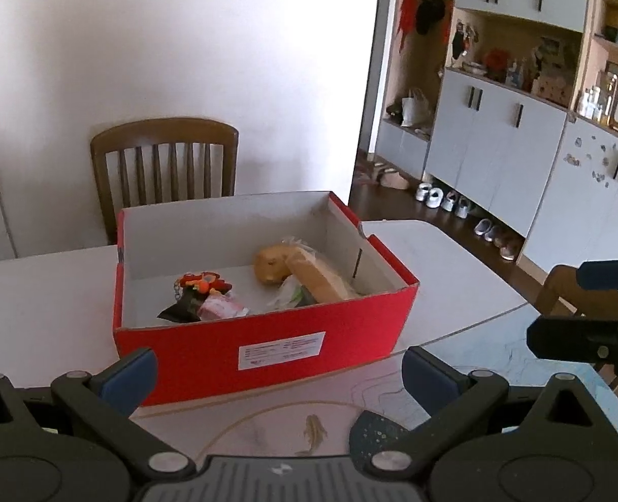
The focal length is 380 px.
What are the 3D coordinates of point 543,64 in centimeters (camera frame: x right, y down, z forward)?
(150.7, -117.7, 185.7)

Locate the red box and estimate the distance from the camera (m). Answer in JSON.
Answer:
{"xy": [263, 353], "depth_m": 0.330}

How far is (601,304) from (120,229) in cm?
78.6

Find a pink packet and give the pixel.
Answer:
[223,309]

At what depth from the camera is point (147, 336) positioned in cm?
27.0

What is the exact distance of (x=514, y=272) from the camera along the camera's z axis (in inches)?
79.48

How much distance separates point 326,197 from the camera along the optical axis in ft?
1.67

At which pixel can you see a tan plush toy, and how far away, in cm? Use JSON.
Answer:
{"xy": [271, 266], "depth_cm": 47.0}

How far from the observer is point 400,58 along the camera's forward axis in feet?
8.98

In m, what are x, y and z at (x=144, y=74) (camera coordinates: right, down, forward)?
(-0.467, -0.520, 0.949)

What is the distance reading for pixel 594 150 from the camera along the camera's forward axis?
1.48 meters

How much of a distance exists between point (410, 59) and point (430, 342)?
2.94 m

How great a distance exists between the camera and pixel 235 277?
0.50 metres

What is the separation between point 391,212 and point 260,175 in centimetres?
136.0

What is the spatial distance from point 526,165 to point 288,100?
4.937ft

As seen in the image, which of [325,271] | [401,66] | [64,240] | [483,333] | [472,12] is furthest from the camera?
[401,66]

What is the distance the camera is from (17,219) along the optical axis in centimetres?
96.9

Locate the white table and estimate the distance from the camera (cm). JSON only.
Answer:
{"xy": [30, 311], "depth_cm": 38.5}

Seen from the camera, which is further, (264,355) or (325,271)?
(325,271)

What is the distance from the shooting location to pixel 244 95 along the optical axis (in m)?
1.12

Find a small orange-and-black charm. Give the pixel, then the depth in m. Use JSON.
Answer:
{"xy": [200, 288], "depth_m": 0.389}

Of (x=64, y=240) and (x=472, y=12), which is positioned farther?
(x=472, y=12)
